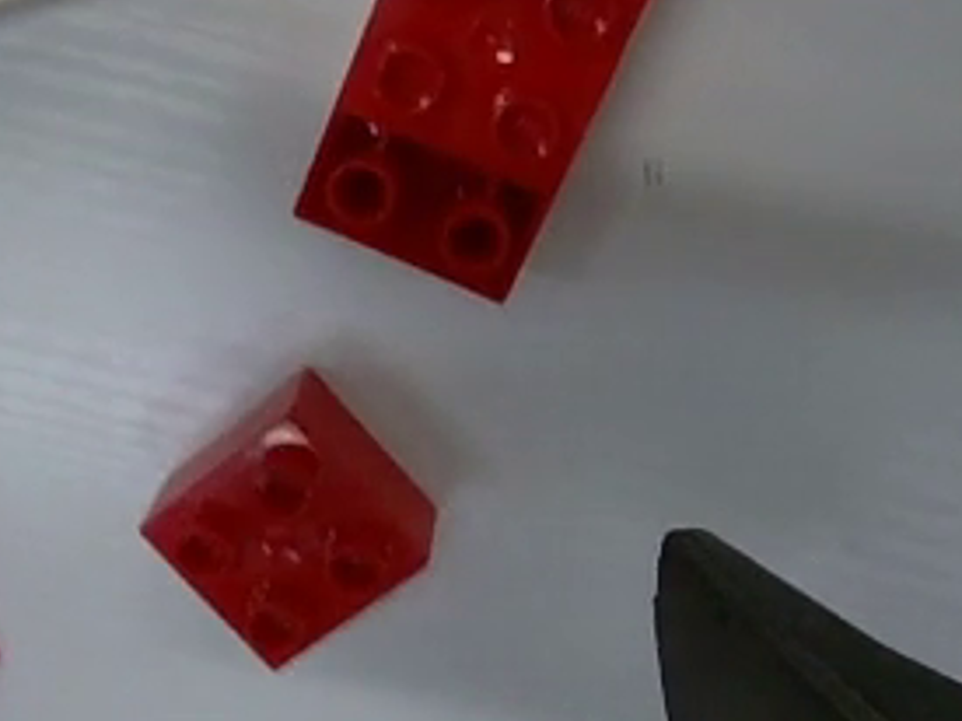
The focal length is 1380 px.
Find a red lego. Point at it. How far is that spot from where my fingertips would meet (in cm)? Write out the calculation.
Where the fingertips would meet: at (313, 562), depth ≈ 14.9 cm
Red lego: at (292, 519), depth ≈ 19.8 cm
Ahead = object depth - fingertip depth = 19.8 - 14.9 = 4.9 cm
Right of the fingertips ≈ -0.5 cm
Down from the fingertips ≈ 0.0 cm
Total distance = √(ahead² + right² + down²) = √(4.9² + (-0.5)² + 0.0²) = 4.9 cm
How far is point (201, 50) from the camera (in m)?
0.195
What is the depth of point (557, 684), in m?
0.227
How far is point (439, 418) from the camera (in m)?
0.212
